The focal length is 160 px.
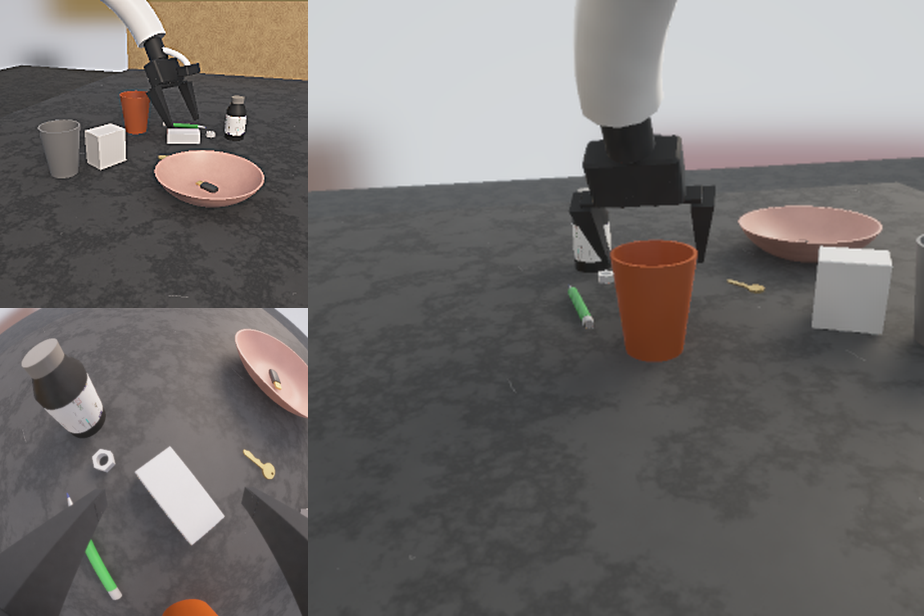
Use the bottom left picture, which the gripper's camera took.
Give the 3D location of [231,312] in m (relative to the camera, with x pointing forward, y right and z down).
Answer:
(0.261, 0.208, -0.402)

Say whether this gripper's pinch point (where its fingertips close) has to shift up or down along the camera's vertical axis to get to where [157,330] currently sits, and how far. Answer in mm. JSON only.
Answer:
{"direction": "up", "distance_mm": 260}

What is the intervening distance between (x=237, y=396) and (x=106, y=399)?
0.552ft

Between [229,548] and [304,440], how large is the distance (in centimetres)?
19.8

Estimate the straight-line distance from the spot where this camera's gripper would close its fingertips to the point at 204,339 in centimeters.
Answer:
27.3

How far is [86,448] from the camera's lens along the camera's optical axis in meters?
0.163

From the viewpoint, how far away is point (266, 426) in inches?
6.78

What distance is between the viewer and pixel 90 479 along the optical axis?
0.509ft

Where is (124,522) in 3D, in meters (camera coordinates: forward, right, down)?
(0.145, -0.029, 0.058)

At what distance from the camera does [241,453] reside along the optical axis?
163mm

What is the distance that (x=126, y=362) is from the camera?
194 millimetres

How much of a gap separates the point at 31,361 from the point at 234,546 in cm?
23.5

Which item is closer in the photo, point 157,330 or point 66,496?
point 66,496

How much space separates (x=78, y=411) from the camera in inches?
4.74

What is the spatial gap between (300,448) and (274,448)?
0.195ft

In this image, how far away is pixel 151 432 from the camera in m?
0.168

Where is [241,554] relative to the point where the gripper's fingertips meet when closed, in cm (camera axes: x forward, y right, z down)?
(2.6, 7.9, 7.5)

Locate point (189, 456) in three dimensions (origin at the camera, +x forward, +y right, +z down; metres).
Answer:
(0.161, 0.036, -0.006)

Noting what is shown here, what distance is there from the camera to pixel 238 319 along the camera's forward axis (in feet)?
0.819

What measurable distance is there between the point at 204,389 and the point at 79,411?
15.0 cm

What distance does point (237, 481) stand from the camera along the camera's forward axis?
0.508 ft

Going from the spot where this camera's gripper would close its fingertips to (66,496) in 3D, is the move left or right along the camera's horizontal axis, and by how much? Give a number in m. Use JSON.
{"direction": "left", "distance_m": 0.109}
